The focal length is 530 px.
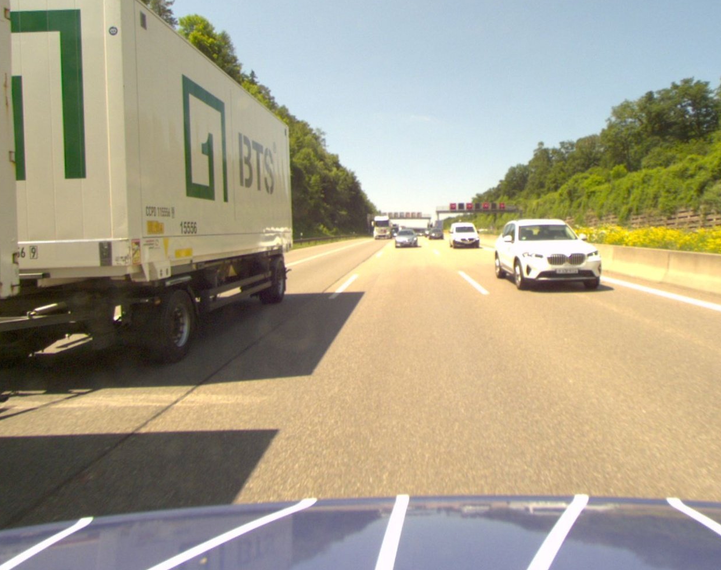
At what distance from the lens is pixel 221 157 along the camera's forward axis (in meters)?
7.96

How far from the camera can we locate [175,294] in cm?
660

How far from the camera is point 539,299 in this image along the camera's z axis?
1128 cm

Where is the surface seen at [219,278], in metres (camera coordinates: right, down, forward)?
(-2.38, -0.16, 9.45)

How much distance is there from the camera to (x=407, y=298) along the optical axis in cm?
1226

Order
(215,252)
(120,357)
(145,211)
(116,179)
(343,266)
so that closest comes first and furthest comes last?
(116,179)
(145,211)
(120,357)
(215,252)
(343,266)

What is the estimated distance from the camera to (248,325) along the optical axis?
32.2 ft

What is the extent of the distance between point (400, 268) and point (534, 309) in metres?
11.0

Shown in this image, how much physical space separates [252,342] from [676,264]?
9.82 m

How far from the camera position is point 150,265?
585 cm

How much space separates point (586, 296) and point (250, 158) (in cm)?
786

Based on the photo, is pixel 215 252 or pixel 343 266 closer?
pixel 215 252

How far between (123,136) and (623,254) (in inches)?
551

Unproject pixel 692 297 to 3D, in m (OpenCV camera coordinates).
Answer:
(7.12, 0.26, 10.79)

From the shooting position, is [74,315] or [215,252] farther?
[215,252]

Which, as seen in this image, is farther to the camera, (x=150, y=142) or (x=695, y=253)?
(x=695, y=253)

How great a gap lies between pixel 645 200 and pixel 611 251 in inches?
2187

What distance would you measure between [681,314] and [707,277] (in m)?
2.32

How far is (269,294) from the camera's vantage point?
11.3m

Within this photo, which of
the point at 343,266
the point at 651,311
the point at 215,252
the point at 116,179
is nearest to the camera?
the point at 116,179

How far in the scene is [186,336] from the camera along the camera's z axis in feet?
22.9

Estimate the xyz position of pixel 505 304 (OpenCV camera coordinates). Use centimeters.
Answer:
(304, 38, 1079)

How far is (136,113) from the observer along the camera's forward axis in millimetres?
5472
